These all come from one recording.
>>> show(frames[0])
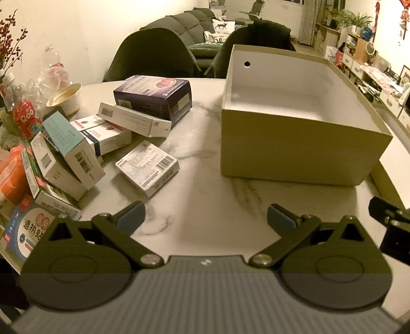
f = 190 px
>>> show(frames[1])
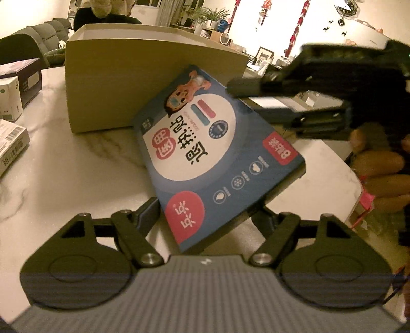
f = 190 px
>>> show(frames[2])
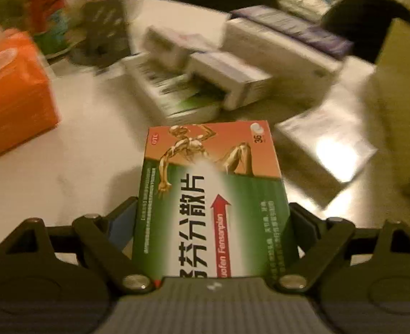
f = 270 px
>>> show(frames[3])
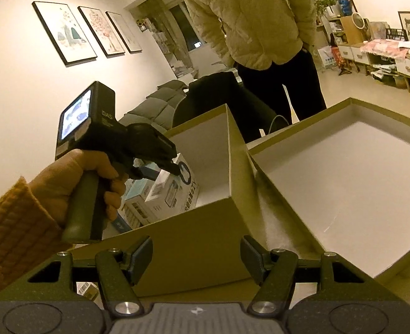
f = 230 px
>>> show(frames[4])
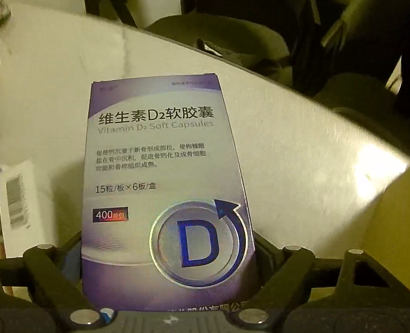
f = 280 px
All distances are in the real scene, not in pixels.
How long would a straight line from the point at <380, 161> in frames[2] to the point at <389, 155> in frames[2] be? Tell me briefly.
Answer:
roughly 23 millimetres
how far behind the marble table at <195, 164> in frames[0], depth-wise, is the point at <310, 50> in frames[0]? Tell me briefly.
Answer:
3012 millimetres more distance.
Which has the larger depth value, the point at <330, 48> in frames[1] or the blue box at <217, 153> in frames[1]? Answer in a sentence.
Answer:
The blue box at <217, 153> in frames[1] is the farther one.
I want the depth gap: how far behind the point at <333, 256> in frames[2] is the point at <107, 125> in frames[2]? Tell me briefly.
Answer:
157 millimetres more distance.
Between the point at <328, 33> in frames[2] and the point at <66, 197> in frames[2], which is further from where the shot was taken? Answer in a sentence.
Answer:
The point at <328, 33> in frames[2] sits farther back.
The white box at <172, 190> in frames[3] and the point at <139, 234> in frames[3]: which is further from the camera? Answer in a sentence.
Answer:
It's the white box at <172, 190> in frames[3].
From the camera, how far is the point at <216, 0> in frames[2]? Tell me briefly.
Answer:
Estimated at 828 millimetres.
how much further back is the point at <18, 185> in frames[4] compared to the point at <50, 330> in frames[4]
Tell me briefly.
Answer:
by 103 millimetres
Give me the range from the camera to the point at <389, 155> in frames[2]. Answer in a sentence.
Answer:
It's 257 millimetres away.
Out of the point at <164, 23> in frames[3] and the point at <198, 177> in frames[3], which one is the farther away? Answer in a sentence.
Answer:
That's the point at <164, 23> in frames[3].
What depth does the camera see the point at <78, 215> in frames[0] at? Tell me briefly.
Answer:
Around 230 millimetres.
